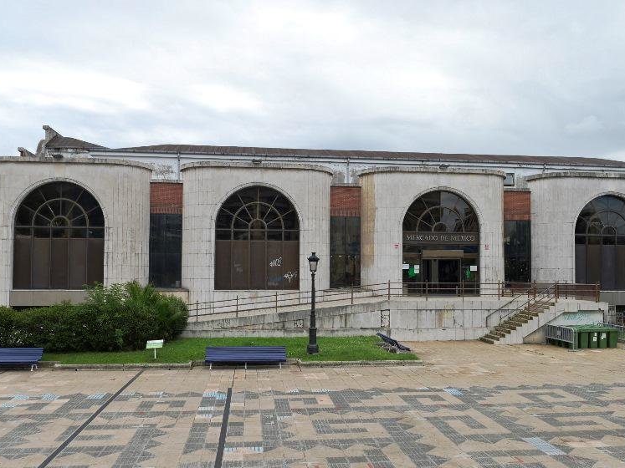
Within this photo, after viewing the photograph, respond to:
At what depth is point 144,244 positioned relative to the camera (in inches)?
1101

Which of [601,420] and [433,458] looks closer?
[433,458]

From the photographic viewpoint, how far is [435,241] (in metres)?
29.0

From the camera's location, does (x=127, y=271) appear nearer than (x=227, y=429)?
No

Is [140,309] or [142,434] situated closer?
[142,434]

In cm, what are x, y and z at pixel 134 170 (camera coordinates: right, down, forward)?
(-850, -305, 2776)

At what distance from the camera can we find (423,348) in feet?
73.8

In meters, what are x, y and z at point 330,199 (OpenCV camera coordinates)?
(0.93, -1.76, 29.53)

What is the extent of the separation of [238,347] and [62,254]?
13.0 meters

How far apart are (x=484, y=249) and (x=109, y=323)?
18.0 metres

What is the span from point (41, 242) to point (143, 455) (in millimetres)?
20013

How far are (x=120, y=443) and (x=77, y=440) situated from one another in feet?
2.76

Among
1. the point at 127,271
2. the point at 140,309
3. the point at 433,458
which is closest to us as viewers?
the point at 433,458

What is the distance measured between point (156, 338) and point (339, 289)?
10469 mm

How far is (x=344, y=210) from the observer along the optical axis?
29.7 m

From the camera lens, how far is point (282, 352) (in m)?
18.3

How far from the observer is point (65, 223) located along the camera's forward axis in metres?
27.2

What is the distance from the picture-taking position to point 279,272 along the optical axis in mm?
28471

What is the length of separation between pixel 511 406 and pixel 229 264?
1735cm

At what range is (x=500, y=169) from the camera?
4620 cm

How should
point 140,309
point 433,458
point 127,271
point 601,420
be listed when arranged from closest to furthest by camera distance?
1. point 433,458
2. point 601,420
3. point 140,309
4. point 127,271

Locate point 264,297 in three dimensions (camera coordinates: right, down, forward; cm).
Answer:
(-229, 303, 2793)

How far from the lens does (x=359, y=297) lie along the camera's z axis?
86.2 ft
